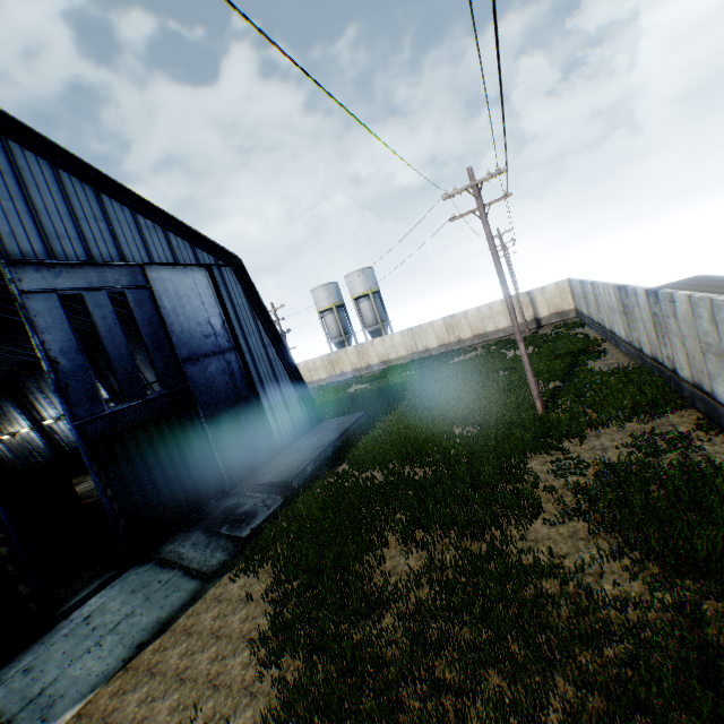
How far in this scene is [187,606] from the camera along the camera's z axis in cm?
1001

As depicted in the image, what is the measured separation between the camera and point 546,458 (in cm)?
1133

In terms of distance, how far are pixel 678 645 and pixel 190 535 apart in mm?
13375

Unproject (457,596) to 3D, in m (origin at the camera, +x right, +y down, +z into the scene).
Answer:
(1.84, 4.53, 6.98)

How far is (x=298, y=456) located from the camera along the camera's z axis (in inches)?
704

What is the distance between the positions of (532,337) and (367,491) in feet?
76.9

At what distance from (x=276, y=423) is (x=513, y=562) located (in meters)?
15.2

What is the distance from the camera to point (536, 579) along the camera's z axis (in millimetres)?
7090

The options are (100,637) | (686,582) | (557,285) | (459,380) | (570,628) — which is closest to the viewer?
(570,628)

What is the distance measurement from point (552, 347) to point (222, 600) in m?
22.9

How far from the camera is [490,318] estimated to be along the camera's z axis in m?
36.7

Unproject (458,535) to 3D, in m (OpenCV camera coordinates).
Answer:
(2.35, 4.22, 8.80)

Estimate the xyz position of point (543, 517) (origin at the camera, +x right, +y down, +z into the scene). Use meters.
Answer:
(4.18, 3.58, 8.34)

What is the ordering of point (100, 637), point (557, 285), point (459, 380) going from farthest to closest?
1. point (557, 285)
2. point (459, 380)
3. point (100, 637)

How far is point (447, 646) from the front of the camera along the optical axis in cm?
626

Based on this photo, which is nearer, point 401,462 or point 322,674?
point 322,674

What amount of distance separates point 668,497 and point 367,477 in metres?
8.92

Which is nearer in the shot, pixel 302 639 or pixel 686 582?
pixel 686 582

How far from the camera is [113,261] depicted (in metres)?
14.3

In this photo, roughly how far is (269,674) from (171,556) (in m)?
6.78

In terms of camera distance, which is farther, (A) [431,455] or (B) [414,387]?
(B) [414,387]

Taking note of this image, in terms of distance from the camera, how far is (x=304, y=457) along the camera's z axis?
17.3 meters

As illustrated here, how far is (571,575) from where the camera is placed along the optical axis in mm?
6926
